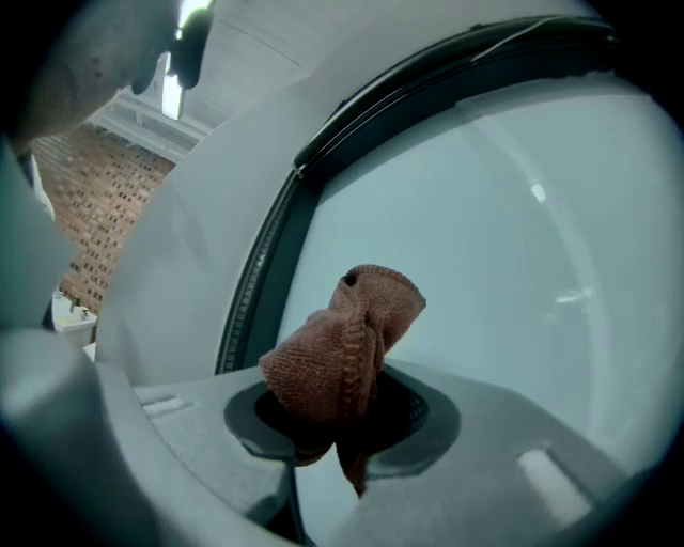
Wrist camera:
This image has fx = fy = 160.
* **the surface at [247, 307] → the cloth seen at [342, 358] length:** 27.6 cm
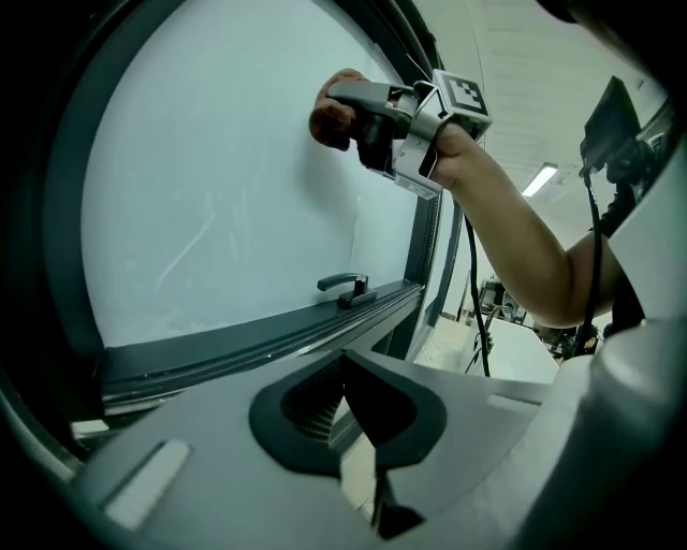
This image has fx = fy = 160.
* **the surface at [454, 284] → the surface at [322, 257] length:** 322.7 cm
